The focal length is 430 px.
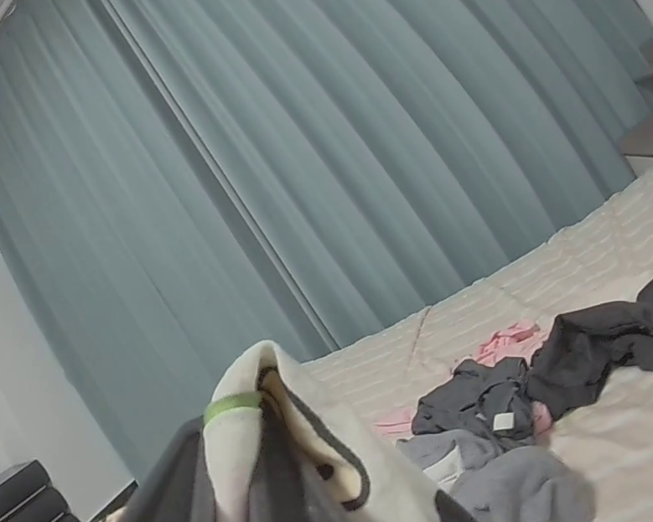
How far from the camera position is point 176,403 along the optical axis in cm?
217.6

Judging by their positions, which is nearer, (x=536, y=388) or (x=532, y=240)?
(x=536, y=388)

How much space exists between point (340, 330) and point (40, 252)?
1.774m

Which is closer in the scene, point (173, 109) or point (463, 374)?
point (463, 374)

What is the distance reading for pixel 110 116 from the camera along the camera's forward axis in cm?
184.0

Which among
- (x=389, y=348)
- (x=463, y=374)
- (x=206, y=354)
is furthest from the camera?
(x=206, y=354)

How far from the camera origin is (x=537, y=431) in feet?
1.966

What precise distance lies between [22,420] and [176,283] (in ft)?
4.116

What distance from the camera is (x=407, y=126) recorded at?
1565 mm

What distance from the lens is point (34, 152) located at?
2.019m

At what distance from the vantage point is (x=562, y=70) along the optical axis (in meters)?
1.393

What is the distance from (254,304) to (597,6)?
1777 millimetres

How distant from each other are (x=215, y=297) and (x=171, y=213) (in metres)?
0.440

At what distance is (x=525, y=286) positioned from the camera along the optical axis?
110.9 centimetres

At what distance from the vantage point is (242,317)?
1.938m

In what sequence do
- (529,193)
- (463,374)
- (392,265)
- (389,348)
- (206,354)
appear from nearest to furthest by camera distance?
(463,374) < (389,348) < (529,193) < (392,265) < (206,354)

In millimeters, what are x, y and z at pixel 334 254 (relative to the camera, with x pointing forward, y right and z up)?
(1761, 31, 26)

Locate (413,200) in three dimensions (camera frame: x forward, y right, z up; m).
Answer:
(1.634, 0.328, 0.218)

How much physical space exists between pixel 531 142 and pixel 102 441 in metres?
2.731

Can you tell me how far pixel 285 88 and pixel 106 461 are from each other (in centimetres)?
237.0

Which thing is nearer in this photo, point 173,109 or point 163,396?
point 173,109

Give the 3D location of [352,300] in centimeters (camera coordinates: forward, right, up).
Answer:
(179.4, 10.6, -15.9)

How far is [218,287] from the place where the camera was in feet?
6.328
